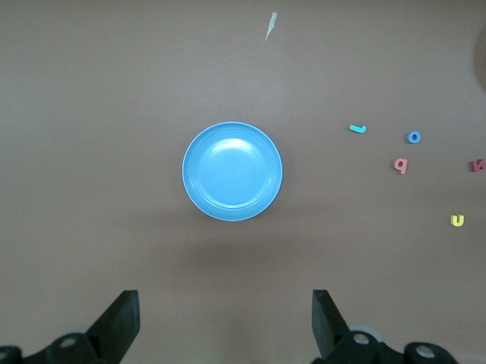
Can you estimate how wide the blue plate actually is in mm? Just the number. 197
